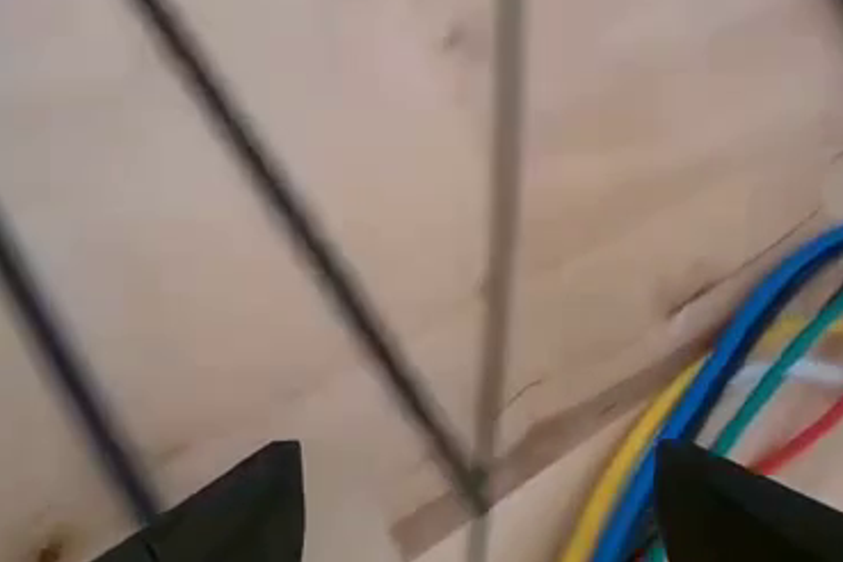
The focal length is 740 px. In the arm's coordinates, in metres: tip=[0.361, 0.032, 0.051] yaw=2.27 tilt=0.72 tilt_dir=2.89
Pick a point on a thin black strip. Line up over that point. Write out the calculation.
Thin black strip: pixel (179, 49)
Going straight down, the gripper lands at: (325, 450)
Gap right in the picture ≈ -0.030 m
Gap up in the picture ≈ 0.076 m
Picture right, in the arm's axes = (cos(yaw), sin(yaw)) = (cos(2.27), sin(2.27)) = (-0.644, 0.765)
Picture up, in the arm's axes = (-sin(yaw), cos(yaw)) = (-0.765, -0.644)
Move = gap right × picture right + gap up × picture up = -0.030 × (-0.644, 0.765) + 0.076 × (-0.765, -0.644) = (-0.039, -0.072) m
New position = tip + move = (0.361, 0.032) + (-0.039, -0.072) = (0.322, -0.040) m
Length of the move = √((-0.039)² + (-0.072)²) = 0.082 m
Lined up already (within 0.02 m)? 0.082 ≥ 0.02, so no
